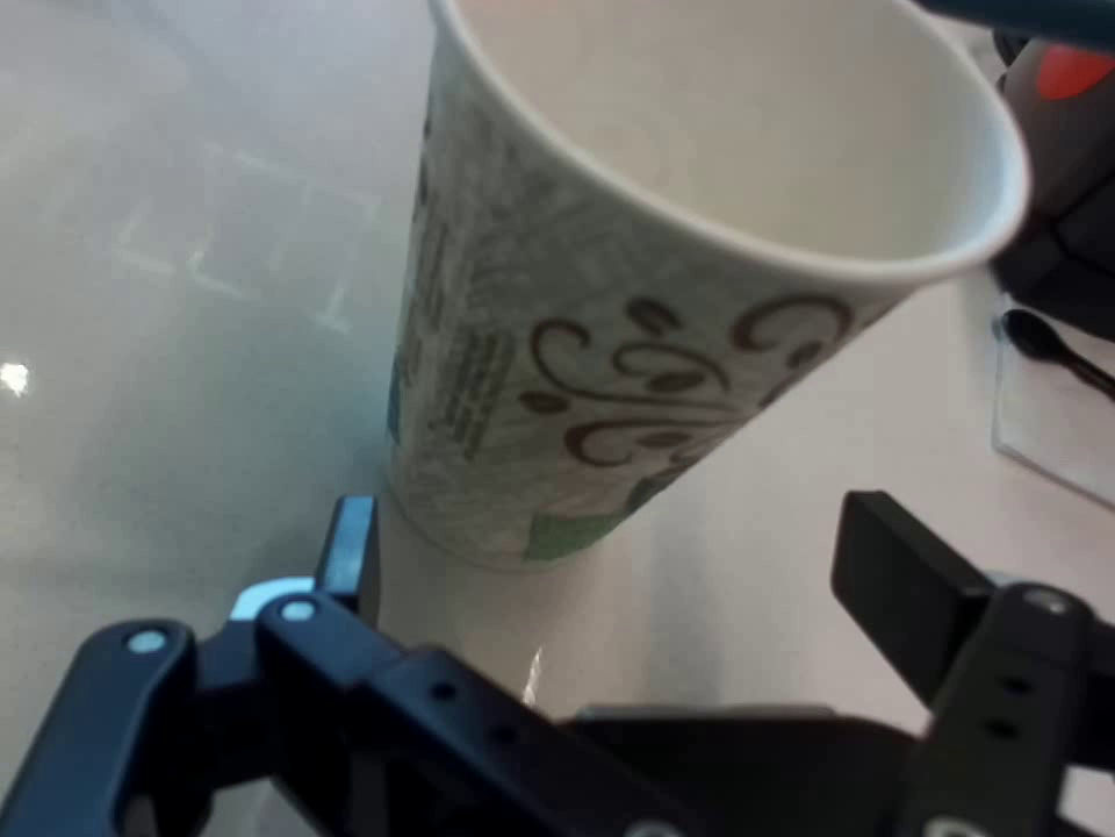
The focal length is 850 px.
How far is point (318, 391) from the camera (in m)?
0.209
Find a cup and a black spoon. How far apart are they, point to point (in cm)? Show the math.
Cup: at (825, 184), depth ~ 13.8 cm
Black spoon: at (1031, 333), depth ~ 28.6 cm
Gap across the image ~ 13.4 cm
Depth gap = 28.6 - 13.8 = 14.8 cm
Total distance = sqrt(gap across the image**2 + depth gap**2) = sqrt(13.4**2 + 14.8**2) = 20.0 cm
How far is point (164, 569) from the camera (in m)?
0.176
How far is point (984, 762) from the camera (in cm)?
7.8
